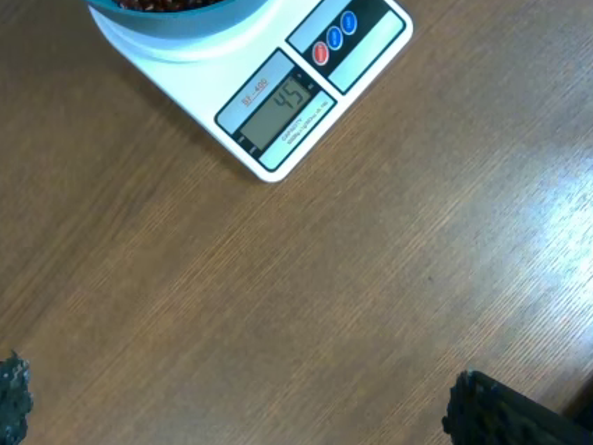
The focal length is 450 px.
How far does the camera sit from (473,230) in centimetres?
33.3

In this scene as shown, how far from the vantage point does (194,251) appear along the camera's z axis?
31.8 cm

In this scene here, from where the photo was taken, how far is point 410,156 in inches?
13.17

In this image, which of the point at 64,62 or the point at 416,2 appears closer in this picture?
the point at 64,62

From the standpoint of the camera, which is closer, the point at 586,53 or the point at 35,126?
the point at 35,126

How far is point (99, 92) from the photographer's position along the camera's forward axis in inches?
12.70

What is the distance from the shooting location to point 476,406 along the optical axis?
0.305 feet

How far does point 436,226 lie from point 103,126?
0.250 meters

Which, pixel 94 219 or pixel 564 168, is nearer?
pixel 94 219

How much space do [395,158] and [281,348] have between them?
15.7 centimetres

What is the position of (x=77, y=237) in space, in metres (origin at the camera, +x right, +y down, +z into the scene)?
(-0.159, 0.011, 0.313)

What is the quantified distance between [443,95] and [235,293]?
20.6 centimetres

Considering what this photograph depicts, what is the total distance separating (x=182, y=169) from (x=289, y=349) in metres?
0.149

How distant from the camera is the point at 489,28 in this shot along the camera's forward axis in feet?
1.135

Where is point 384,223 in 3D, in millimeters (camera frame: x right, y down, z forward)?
(61, 1, 329)

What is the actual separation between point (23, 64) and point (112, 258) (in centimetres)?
16.2

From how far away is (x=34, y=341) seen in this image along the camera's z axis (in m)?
0.305

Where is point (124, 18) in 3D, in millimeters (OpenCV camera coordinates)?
(-92, -109, 235)

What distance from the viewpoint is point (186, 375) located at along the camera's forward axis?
12.23 inches

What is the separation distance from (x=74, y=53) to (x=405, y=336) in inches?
12.48

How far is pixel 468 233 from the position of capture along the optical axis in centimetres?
33.3
